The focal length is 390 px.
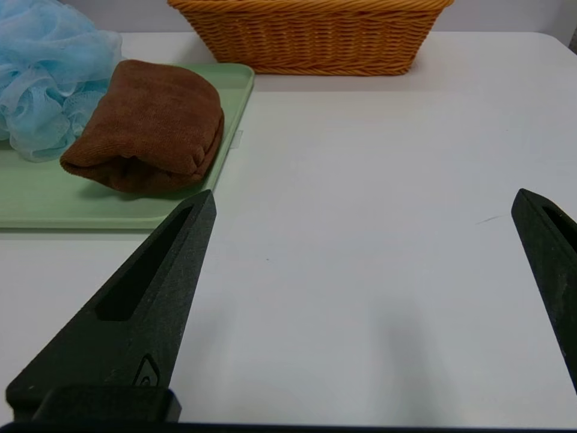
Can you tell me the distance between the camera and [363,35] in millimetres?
400

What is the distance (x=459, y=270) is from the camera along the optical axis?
22.5 centimetres

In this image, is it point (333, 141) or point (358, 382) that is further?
point (333, 141)

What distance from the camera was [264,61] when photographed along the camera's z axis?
449 millimetres

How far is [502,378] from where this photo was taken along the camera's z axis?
0.18 metres

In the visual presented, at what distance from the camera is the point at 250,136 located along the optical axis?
0.36 meters

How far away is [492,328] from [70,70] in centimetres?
35.2

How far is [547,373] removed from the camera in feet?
0.57

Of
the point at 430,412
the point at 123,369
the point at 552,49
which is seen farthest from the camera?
the point at 552,49

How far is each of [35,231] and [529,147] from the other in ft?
1.27

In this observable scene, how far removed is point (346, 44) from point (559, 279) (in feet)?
1.26

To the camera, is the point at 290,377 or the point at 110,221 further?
the point at 110,221

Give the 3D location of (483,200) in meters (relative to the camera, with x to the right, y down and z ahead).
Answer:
(0.142, -0.012, 0.271)

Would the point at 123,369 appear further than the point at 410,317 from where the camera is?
No

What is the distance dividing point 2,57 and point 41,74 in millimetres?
24

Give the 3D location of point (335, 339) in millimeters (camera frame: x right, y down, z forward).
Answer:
(25, 64, 201)

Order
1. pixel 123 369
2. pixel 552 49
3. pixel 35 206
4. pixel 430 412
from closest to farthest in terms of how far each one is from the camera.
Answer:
pixel 123 369
pixel 430 412
pixel 35 206
pixel 552 49

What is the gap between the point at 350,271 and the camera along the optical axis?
0.23 m

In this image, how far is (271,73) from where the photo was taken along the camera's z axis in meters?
0.46

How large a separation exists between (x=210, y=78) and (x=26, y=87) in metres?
0.19

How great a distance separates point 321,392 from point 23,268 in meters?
0.20

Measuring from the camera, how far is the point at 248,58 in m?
0.45

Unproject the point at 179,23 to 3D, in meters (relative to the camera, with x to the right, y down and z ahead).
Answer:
(-0.160, -0.286, 0.597)
